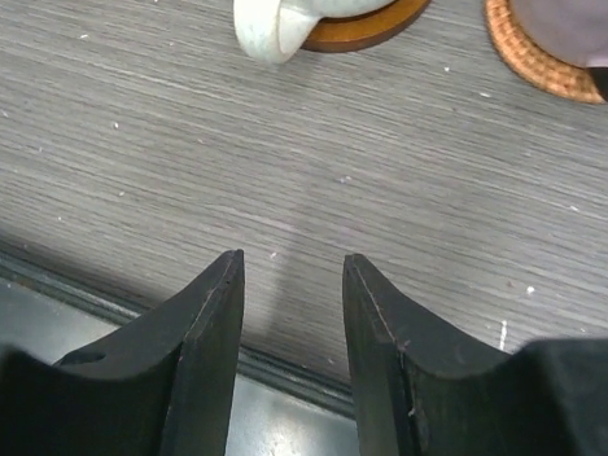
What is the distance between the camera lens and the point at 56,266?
0.792 feet

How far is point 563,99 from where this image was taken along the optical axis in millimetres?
231

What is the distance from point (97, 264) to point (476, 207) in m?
0.177

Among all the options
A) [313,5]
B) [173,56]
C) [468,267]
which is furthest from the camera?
[173,56]

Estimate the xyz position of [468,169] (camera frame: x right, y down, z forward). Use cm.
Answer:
(7.5, -2.7, 23.1)

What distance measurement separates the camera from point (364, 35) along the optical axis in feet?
0.765

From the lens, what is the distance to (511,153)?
23.0 cm

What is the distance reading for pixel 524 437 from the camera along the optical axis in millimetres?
38

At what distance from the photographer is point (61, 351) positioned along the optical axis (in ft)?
0.765

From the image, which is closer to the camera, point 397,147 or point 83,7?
point 397,147

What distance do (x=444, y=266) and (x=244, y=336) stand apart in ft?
0.307

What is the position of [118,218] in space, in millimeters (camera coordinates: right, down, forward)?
(-89, -5, 242)

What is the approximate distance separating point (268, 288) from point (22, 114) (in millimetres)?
156

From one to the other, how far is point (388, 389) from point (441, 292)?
0.159m

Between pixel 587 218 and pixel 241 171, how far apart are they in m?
0.156

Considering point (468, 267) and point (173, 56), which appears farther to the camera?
point (173, 56)

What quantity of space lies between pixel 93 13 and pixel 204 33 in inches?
2.44

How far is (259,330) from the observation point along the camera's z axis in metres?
0.229

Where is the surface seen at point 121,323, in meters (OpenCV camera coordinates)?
(-0.083, 0.043, 0.231)

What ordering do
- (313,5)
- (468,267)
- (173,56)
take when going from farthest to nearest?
(173,56) > (468,267) > (313,5)

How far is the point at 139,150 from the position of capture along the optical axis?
246mm

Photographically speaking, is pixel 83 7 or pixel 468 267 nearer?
pixel 468 267

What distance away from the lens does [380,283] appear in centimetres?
11.6
